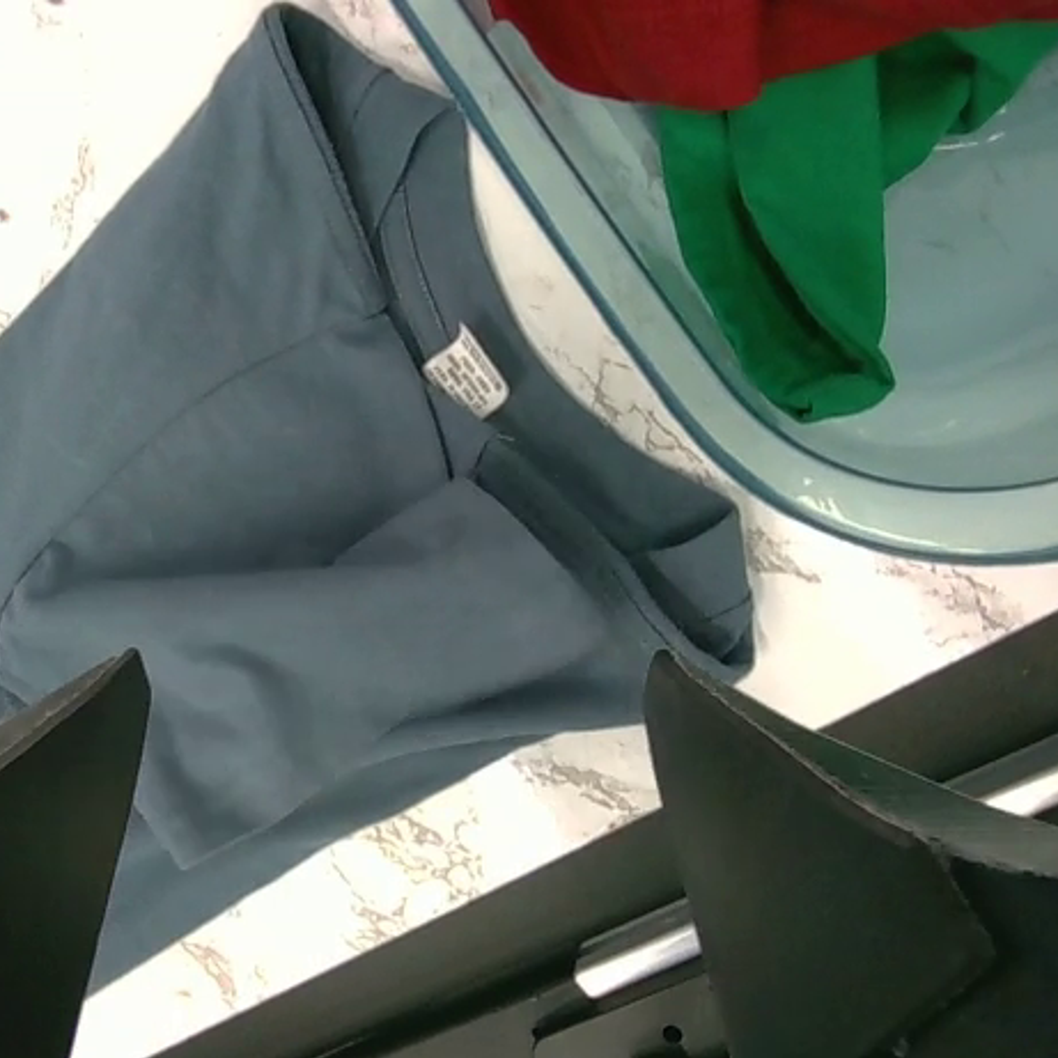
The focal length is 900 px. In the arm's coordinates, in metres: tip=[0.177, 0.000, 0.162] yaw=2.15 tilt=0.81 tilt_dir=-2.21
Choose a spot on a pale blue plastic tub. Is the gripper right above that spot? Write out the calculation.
Pale blue plastic tub: pixel (1001, 453)
Going straight down, the gripper lands at: (551, 567)
Offset right in the image ≈ 0.119 m
Offset up in the image ≈ 0.036 m
Image right, in the arm's axes = (cos(yaw), sin(yaw)) = (cos(2.15), sin(2.15)) = (-0.547, 0.837)
Image up, in the arm's axes = (-sin(yaw), cos(yaw)) = (-0.837, -0.547)
Move = offset right × image right + offset up × image up = 0.119 × (-0.547, 0.837) + 0.036 × (-0.837, -0.547) = (-0.095, 0.080) m
Goal = tip + move = (0.177, 0.000) + (-0.095, 0.080) = (0.082, 0.080) m
Distance to move = √((-0.095)² + 0.080²) = 0.124 m
Lined up (within 0.02 m)? 0.124 ≥ 0.02, so no
